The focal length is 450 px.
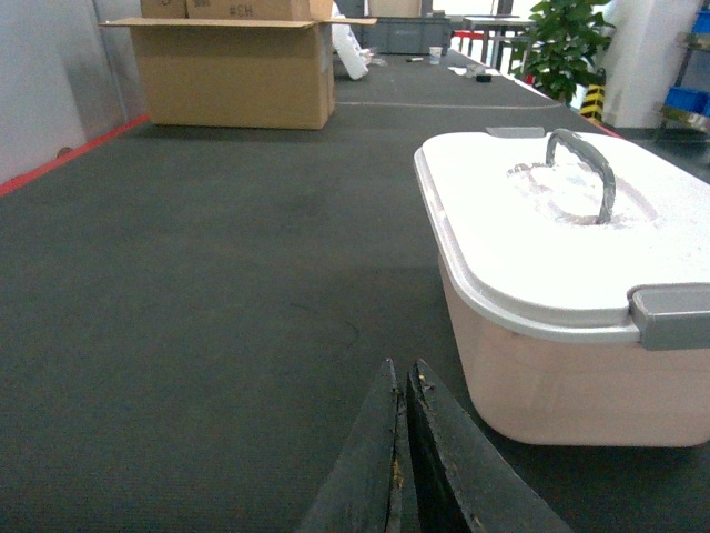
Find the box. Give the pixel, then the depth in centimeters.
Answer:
(566, 355), 26.7 centimeters

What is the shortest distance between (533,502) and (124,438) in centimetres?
37.3

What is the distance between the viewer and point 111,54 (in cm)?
115.6

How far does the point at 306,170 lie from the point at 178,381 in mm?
588

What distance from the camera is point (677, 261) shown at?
10.84 inches

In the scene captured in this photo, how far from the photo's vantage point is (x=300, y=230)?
0.67 meters

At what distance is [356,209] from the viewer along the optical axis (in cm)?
74.4

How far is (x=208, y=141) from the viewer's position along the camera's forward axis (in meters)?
1.07

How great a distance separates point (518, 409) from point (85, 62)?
1.25 metres

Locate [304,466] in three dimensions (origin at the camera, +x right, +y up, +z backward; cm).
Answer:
(-4.5, -14.3, -33.5)

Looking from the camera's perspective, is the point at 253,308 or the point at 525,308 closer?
the point at 525,308

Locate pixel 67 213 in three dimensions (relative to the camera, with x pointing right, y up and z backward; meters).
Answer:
(-0.480, 0.103, -0.717)

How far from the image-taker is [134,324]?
0.47 metres

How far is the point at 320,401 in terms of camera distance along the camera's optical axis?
0.39 metres

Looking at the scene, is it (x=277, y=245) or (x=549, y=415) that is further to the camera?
(x=277, y=245)

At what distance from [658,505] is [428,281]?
31.1 cm

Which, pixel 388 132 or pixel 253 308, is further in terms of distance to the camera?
pixel 388 132

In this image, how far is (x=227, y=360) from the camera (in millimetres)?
428
